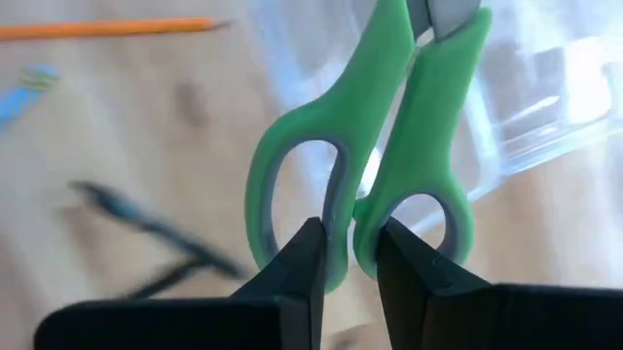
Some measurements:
Input: Camera distance of the supply box @ (545, 87)?
Output: Measured from the camera, the supply box @ (545, 87) is 23.8 cm away.
Input: How far away does the spot at pixel (229, 238) sit from the point where this was shot?
Output: The depth of the spot at pixel (229, 238) is 23.3 cm.
Input: Is the spot at pixel (86, 232) more distant from the camera than 10 cm?
Output: Yes
Input: So how far is the spot at pixel (478, 231) from the spot at pixel (201, 143)?
Output: A string stretched from the spot at pixel (478, 231) to the spot at pixel (201, 143) would measure 22.1 cm.
Input: Estimate the real-world distance between the spot at pixel (82, 179) and the supply box @ (545, 87).
Output: The distance separating the spot at pixel (82, 179) and the supply box @ (545, 87) is roughly 34.5 cm.
Input: The spot at pixel (478, 231) — depth?
Output: The camera sees the spot at pixel (478, 231) at a depth of 24.9 cm.
